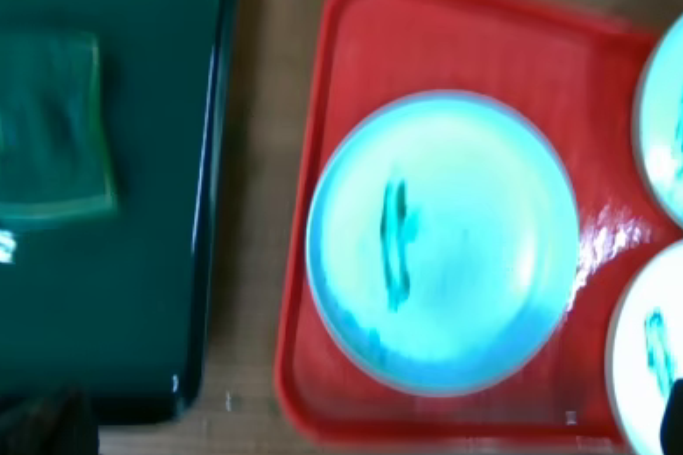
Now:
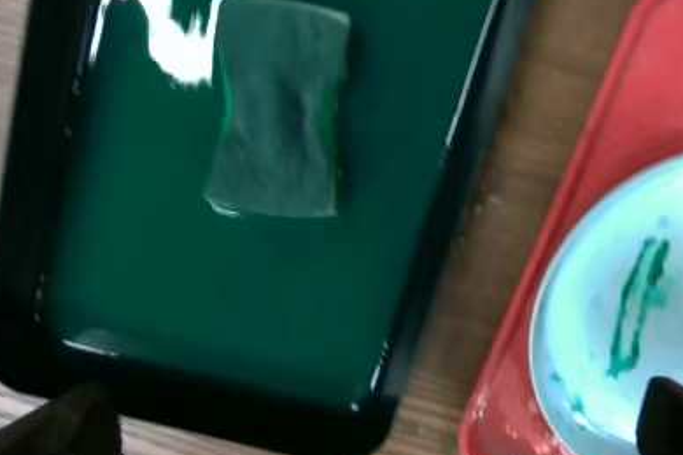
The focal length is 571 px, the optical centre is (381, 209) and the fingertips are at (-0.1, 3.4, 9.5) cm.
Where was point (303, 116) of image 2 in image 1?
[69, 124]
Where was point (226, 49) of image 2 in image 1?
out of view
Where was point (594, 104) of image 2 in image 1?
[311, 87]
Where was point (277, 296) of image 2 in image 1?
[78, 297]
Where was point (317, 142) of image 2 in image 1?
[86, 144]
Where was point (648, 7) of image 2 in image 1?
[333, 12]
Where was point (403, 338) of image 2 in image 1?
[201, 305]
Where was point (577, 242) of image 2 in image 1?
[330, 195]
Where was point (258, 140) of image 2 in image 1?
[30, 150]
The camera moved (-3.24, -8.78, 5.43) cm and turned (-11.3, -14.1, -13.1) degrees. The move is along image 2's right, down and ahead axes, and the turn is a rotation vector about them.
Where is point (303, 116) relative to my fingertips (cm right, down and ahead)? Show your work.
In image 1: (69, 124)
Lens distortion: small
Without the rotation = (69, 124) rotated by (11.3, 14.1, 13.1) degrees = (258, -34)
Parallax in y = -34 − 116 = -150 px
Pixels from centre = -34 − 209 = -243 px
Depth = (focal length × move down − pixels from centre × move ahead) ÷ parallax = (571 × (-8.78) − (-243) × 5.43) ÷ (-150) = (-5013.38 − (-1319.49)) ÷ (-150) = -3693.89 ÷ (-150) = 24.6 cm
Right of the camera = (x − centre x) × depth ÷ focal length = (303 − 381) × 24.6 ÷ 571 = -3.4 cm
Down from the camera = (y − centre y) × depth ÷ focal length = (116 − 209) × 24.6 ÷ 571 = -4.0 cm
Offset = (right, down, depth) − fingertips = (-3.4, -4.0, 24.6) − (-0.1, 3.4, 9.5) = (-3.3, -7.4, 15.1) cm
Between the fingers? no
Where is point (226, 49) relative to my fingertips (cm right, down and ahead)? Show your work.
In image 1: out of view, so can't triangulate
Estimated depth ≈ 23.2 cm
Right of the camera = (x − centre x) × depth ÷ focal length = (226 − 381) × 23.2 ÷ 571 = -6.3 cm
Down from the camera = (y − centre y) × depth ÷ focal length = (49 − 209) × 23.2 ÷ 571 = -6.5 cm
Offset = (right, down, depth) − fingertips = (-6.3, -6.5, 23.2) − (-0.1, 3.4, 9.5) = (-6.2, -9.9, 13.7) cm
Between the fingers? no
